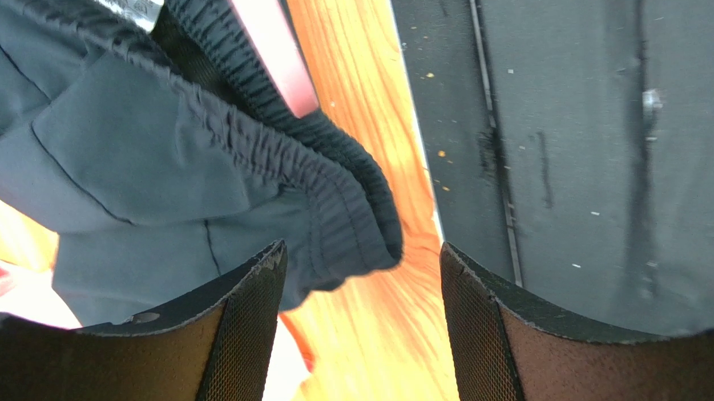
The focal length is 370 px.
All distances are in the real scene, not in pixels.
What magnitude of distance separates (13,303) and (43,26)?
19.7cm

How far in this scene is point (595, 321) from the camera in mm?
75

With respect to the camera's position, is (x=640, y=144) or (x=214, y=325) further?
(x=640, y=144)

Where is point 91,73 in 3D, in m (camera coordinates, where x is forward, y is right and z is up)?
(0.156, -0.110, 0.053)

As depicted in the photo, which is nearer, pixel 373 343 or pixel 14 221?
pixel 373 343

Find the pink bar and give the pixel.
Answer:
[273, 48]

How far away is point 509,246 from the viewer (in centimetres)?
19.7

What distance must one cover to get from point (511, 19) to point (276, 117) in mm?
111

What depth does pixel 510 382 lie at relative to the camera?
0.251 ft

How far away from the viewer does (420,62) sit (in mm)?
180

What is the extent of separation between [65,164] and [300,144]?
0.101 m

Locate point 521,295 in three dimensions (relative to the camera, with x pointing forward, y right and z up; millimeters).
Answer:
(94, 43, -24)

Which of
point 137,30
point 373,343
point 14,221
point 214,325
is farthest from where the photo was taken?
point 14,221

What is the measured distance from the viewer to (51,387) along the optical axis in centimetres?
4.3

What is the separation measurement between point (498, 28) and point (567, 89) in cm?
4.2

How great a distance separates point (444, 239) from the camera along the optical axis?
20.5cm

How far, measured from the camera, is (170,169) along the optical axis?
16.8 centimetres

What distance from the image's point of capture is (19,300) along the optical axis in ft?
0.833
